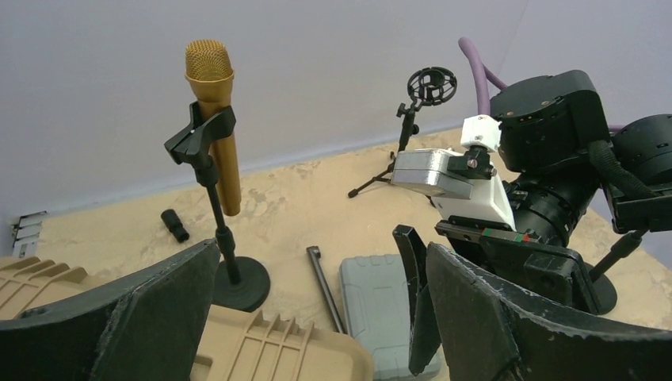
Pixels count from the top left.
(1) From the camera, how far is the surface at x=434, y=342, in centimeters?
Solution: 27.3 centimeters.
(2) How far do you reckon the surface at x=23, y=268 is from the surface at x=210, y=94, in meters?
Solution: 0.257 meters.
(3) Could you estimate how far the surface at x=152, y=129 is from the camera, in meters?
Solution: 0.653 meters.
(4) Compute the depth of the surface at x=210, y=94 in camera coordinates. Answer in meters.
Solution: 0.354 meters.
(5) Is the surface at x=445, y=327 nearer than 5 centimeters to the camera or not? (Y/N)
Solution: N.
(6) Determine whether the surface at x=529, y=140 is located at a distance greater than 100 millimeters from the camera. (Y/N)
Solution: Y.
